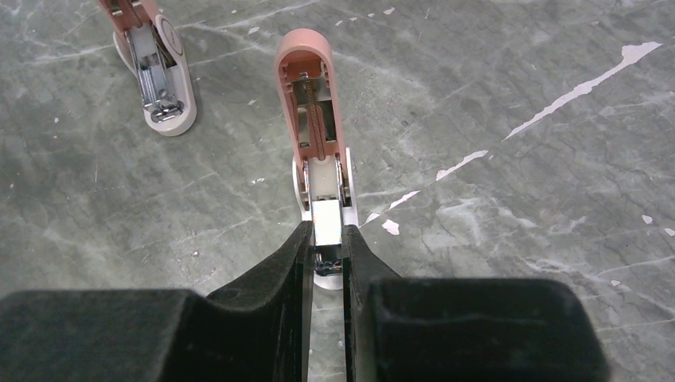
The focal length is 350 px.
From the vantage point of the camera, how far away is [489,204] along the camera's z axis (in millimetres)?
172

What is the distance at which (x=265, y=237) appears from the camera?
17.7cm

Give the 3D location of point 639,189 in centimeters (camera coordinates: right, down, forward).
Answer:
(14.5, 0.0, 16.7)

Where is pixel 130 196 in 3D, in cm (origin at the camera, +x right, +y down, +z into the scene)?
(-11.7, 0.4, 18.9)

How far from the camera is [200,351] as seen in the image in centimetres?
3.8

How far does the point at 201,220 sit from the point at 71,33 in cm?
15.9

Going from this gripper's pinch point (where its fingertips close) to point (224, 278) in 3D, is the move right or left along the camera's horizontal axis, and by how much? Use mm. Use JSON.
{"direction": "left", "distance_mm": 54}

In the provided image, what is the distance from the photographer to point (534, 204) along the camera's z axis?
0.556 feet

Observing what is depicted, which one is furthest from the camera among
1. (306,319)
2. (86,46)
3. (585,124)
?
(86,46)

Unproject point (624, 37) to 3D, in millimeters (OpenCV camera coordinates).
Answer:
(154, -84, 188)

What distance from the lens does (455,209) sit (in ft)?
0.565

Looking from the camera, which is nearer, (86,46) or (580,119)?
(580,119)

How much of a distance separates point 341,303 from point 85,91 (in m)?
0.199

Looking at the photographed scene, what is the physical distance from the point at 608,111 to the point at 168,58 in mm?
240

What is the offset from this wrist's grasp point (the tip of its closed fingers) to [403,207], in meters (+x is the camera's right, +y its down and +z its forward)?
(0.036, -0.010, 0.026)

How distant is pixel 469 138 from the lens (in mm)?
181

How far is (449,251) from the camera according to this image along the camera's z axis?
0.550ft

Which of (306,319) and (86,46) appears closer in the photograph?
(306,319)

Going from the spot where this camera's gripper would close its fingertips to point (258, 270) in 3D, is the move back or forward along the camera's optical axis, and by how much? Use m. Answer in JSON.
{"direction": "back", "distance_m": 0.057}

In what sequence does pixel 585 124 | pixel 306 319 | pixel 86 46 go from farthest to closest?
pixel 86 46, pixel 585 124, pixel 306 319

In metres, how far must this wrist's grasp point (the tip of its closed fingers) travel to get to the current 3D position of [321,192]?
0.021

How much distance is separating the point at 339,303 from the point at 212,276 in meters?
0.066

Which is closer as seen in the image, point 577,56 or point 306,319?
point 306,319

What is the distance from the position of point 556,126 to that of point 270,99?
0.155 meters

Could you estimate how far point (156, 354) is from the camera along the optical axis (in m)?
0.030

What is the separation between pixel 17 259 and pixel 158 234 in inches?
3.16

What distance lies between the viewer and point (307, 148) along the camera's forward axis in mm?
156
